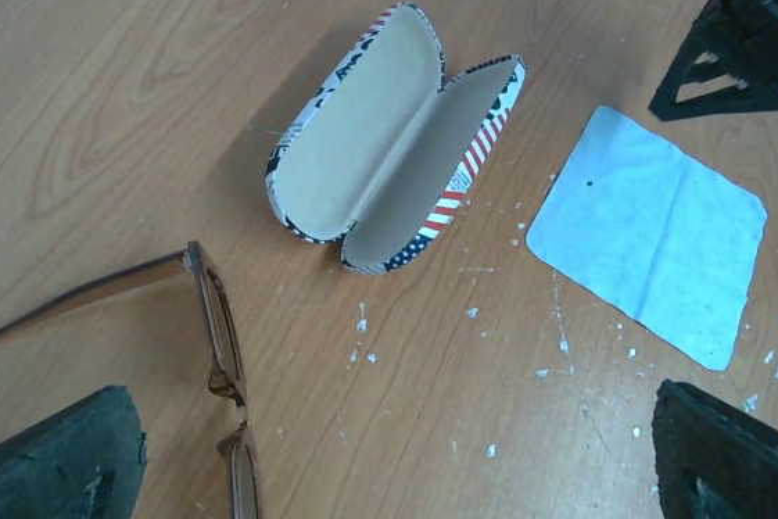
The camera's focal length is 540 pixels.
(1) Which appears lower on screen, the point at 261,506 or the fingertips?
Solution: The point at 261,506
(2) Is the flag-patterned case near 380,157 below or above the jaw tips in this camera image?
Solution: Above
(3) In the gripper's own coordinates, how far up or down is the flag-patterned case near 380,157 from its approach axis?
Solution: Down: 2.5 centimetres
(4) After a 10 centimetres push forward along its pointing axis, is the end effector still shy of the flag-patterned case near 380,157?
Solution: Yes
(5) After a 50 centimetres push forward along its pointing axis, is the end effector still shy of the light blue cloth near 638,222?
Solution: No
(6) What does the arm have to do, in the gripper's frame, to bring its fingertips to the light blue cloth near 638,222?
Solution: Right: 15.3 centimetres, down: 7.0 centimetres and forward: 23.5 centimetres
